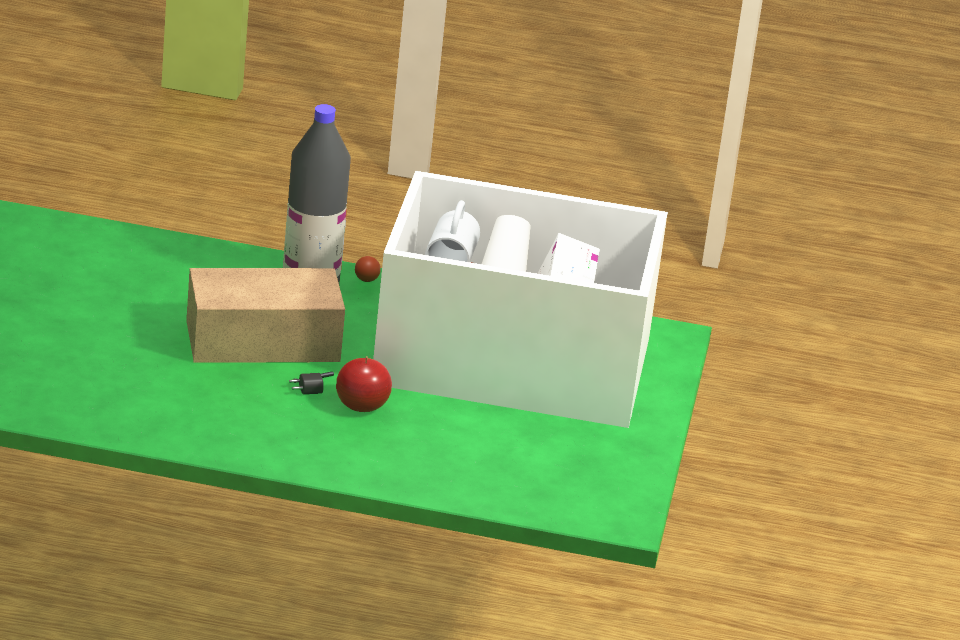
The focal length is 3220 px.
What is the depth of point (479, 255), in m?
4.831
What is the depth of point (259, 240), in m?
6.268
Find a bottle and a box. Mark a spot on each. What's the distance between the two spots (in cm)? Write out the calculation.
Bottle: pixel (317, 196), depth: about 476.1 cm
Box: pixel (265, 315), depth: about 466.1 cm
Difference in the image plane: about 19.0 cm
Depth difference = 476.1 - 466.1 = 10.0 cm
Distance = sqrt(difference in the image plane^2 + depth difference^2) = sqrt(19.0^2 + 10.0^2) = 21.5 cm
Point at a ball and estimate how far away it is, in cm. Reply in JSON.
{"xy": [367, 269], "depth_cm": 490.9}
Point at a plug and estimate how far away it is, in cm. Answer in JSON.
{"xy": [309, 383], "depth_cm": 462.6}
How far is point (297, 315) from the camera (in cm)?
467.0
